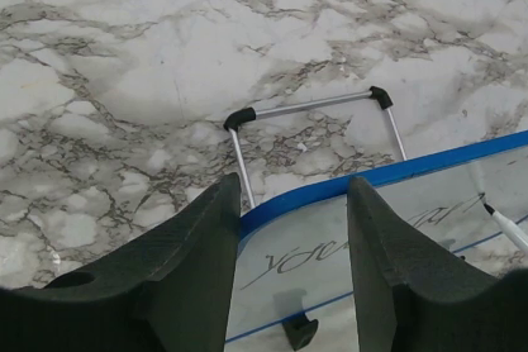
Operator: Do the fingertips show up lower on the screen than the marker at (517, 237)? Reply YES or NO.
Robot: NO
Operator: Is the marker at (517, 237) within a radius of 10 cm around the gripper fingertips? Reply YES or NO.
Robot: NO
